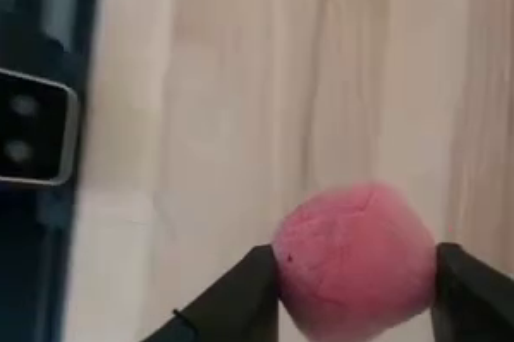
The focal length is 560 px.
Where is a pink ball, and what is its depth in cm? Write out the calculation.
Position in the image: (353, 246)
Endpoints: (317, 197), (388, 326)
Size in the image = √((388 - 317)² + (326 - 197)²) = 147 px
True size ≈ 2.6 cm
Depth = focal length × true size / size in the image = 560 × 2.6 / 147 = 9.9 cm
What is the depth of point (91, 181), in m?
0.24
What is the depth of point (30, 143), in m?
0.22
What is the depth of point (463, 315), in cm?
8.5
